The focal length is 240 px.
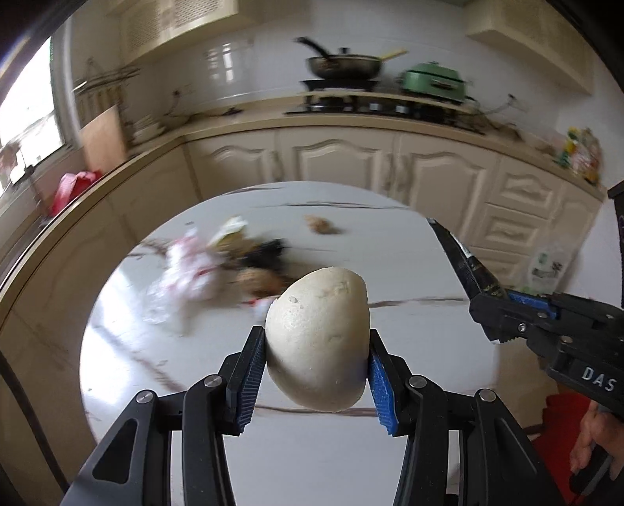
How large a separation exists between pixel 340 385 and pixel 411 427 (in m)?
0.040

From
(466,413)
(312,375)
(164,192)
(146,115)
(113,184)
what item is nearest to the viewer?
(466,413)

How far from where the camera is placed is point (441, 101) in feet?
2.570

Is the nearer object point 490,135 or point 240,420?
point 240,420

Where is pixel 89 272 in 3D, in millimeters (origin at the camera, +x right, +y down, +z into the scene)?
(-606, 40, 492)

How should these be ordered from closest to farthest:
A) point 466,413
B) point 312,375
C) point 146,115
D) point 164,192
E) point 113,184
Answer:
1. point 466,413
2. point 312,375
3. point 113,184
4. point 164,192
5. point 146,115

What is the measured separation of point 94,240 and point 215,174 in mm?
658

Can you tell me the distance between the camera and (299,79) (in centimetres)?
121.0

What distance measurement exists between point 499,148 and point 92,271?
143.8 cm

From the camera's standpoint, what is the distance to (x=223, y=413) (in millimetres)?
63

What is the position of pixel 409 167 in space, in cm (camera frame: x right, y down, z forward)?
(38.0, -33.7, 90.2)

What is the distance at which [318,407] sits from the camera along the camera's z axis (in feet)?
0.328

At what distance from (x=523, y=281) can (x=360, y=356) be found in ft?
4.881

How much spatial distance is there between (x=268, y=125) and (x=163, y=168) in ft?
1.411

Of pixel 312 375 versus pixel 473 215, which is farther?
pixel 473 215

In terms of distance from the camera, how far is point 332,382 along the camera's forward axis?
0.308ft

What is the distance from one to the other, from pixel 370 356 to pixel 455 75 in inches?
43.01

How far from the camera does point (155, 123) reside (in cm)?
105.7

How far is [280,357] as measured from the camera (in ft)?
0.329

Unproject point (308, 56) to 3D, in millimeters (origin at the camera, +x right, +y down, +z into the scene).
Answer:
(-12, -1108, 1108)

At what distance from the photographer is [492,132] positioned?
89.5cm

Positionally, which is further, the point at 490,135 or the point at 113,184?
the point at 490,135

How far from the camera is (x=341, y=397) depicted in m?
0.097
